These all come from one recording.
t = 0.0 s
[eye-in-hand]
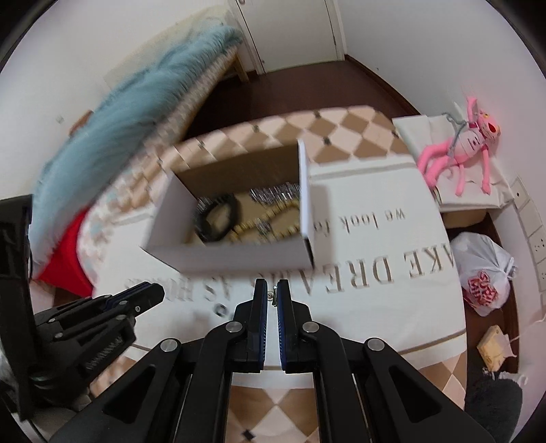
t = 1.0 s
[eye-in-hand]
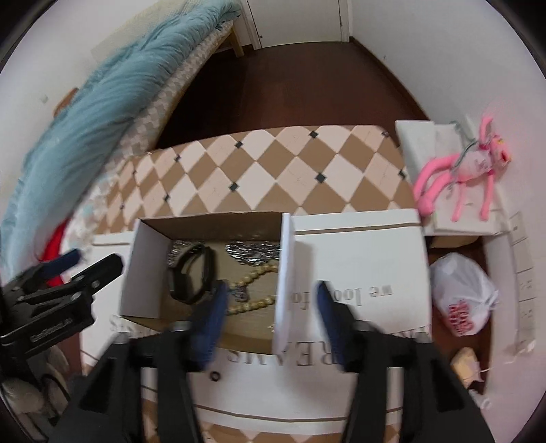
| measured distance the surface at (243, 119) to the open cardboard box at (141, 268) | 104.0cm |
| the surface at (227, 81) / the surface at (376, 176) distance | 152.6cm |
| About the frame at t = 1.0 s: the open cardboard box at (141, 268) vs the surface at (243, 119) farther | the surface at (243, 119) |
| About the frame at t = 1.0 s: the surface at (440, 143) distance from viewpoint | 50.2cm |
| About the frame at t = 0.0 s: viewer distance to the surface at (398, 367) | 4.8cm |
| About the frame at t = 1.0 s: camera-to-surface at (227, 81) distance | 125.9cm |
